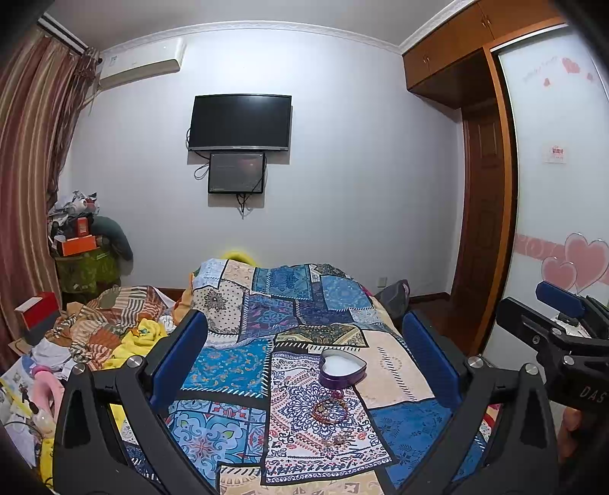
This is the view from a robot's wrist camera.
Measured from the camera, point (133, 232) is 1.5 meters away.
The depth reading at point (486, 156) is 1.5 meters.
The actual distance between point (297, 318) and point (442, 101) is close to 2.3 meters.
